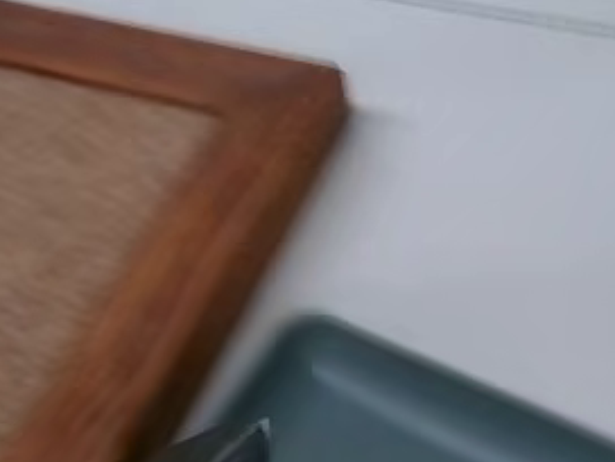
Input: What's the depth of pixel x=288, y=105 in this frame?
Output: 0.186m
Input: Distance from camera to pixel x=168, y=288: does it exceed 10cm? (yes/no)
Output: yes
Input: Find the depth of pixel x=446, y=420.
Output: 0.145m
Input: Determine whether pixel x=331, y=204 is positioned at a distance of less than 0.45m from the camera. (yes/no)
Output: yes
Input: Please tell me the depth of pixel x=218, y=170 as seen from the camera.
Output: 0.178m
